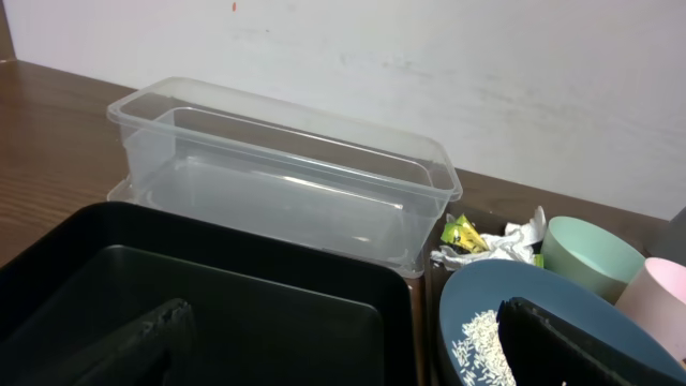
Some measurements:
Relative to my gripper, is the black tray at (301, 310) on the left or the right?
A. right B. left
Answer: B
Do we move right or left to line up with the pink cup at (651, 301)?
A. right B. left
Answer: A
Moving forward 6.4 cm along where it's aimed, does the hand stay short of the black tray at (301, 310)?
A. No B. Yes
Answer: B
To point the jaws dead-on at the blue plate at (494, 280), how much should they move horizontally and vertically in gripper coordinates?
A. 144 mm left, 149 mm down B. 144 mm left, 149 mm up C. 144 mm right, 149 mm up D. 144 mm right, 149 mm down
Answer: D
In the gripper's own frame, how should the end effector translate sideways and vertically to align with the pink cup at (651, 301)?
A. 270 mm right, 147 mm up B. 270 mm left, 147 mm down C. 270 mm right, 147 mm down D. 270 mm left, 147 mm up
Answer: C
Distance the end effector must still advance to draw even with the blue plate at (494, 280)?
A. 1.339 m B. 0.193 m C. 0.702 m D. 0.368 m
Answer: B
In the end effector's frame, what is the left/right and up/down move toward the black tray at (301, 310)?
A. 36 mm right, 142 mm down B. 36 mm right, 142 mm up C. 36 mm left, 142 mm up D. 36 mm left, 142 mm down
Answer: D
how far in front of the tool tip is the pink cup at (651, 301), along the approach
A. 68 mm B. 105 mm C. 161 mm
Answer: C
